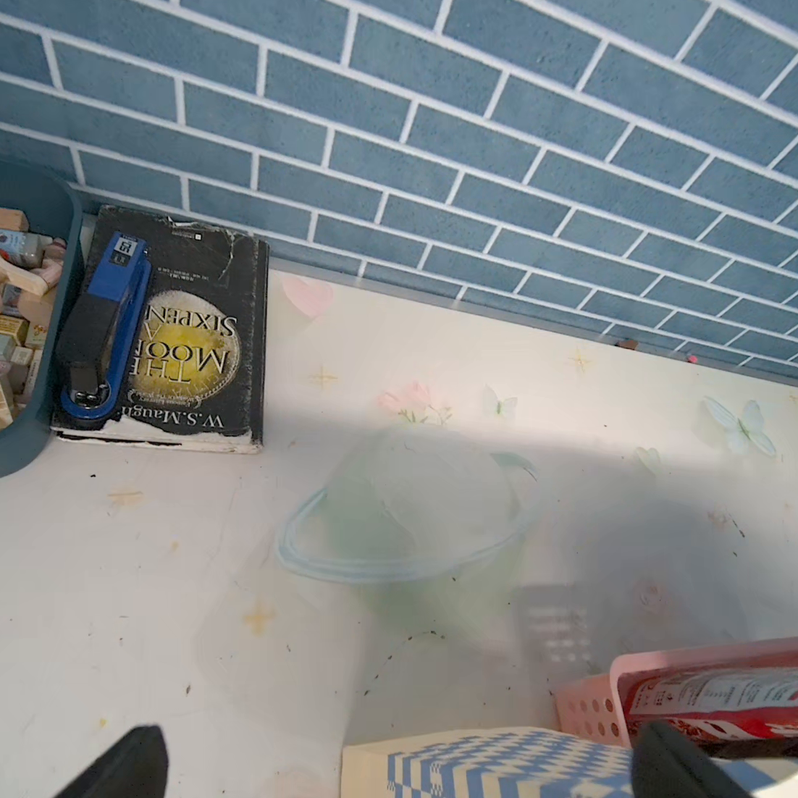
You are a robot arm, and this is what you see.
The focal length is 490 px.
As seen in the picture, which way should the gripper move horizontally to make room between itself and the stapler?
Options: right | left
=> right
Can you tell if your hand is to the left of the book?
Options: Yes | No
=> No
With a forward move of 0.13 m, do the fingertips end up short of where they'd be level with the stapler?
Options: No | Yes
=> Yes
